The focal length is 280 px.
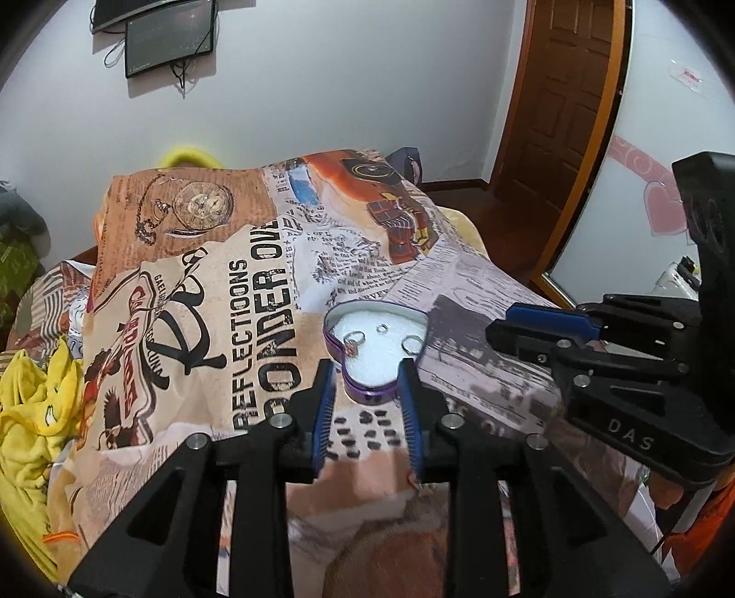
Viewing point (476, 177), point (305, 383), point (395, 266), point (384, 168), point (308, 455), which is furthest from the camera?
point (476, 177)

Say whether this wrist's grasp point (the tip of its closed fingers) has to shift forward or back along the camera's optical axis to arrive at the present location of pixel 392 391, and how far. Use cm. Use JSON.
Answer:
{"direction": "forward", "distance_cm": 9.0}

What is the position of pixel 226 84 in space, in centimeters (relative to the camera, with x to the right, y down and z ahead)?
(-61.6, -91.7, 85.0)

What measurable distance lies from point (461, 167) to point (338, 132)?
1.037m

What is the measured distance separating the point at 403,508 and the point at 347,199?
55.8 centimetres

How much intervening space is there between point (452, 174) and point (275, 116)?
1.319 metres

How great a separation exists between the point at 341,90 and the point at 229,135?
1.897 ft

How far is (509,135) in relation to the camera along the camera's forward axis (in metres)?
1.626

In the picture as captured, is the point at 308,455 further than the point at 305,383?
No

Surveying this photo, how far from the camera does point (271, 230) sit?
1.215 feet

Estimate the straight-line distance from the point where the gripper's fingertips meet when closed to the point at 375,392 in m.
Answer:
0.096

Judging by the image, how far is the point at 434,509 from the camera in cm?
16.1

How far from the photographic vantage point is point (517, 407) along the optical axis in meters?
0.220

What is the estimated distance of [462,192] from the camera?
1981mm

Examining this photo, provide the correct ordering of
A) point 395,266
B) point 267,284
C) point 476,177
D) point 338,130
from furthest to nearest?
point 476,177 → point 338,130 → point 395,266 → point 267,284

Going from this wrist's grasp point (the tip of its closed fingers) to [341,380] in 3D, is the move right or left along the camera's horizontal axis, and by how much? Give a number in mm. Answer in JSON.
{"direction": "left", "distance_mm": 25}

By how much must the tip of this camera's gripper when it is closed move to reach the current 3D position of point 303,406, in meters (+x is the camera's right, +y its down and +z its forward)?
(-0.022, 0.002, -0.042)

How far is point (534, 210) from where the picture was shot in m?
1.684

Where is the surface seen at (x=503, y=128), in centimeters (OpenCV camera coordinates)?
(99.8, -124.1, 164.7)

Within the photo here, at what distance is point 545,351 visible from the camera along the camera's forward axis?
4.31 inches

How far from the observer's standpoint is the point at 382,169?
2.251 feet

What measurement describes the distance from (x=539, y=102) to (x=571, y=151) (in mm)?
404

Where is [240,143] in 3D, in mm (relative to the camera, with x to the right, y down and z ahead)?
(-596, -716, 1084)

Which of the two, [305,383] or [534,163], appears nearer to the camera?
[305,383]

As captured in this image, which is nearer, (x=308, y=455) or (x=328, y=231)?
(x=308, y=455)

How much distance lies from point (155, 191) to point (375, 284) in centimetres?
49.1

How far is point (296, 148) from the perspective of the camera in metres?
1.246
